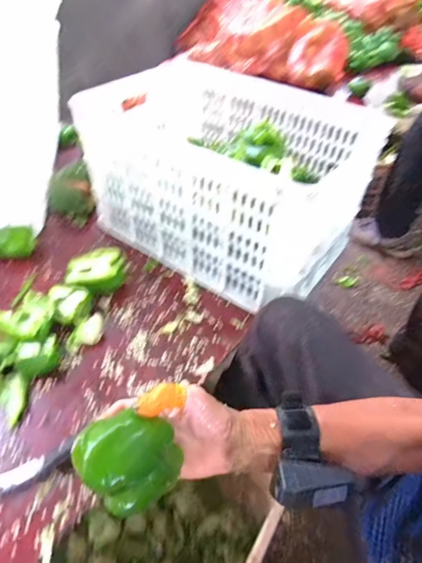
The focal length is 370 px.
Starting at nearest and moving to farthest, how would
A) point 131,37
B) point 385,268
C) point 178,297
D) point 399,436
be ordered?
point 399,436
point 178,297
point 385,268
point 131,37

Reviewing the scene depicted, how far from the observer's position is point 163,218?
71.0cm

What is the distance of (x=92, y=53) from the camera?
4.367 ft

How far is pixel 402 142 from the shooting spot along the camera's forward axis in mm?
1232

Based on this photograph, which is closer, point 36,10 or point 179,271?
point 179,271

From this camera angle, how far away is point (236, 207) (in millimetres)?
587

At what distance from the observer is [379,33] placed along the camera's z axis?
2186mm

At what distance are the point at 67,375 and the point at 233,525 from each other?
42.6 cm

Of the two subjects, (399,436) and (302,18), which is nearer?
(399,436)

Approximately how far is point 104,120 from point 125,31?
38.73 inches

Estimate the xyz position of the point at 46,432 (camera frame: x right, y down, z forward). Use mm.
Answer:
(-240, 221, 538)

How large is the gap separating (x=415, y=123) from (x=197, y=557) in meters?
1.287

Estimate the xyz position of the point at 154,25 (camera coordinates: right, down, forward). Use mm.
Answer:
(-230, -1044, 1505)

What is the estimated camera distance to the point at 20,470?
19.16 inches

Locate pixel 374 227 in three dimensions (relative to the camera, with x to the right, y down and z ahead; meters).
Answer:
(0.610, -0.201, 1.373)

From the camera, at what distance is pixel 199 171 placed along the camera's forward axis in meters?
0.598

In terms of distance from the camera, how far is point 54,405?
56.9 centimetres

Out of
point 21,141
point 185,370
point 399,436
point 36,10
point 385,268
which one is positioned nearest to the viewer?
point 399,436

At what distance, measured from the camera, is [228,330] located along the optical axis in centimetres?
68.2

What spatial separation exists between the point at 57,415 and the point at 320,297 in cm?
86.7

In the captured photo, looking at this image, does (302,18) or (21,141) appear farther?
(302,18)

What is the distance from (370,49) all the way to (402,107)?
89.5 centimetres

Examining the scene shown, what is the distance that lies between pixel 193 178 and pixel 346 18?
89.17 inches
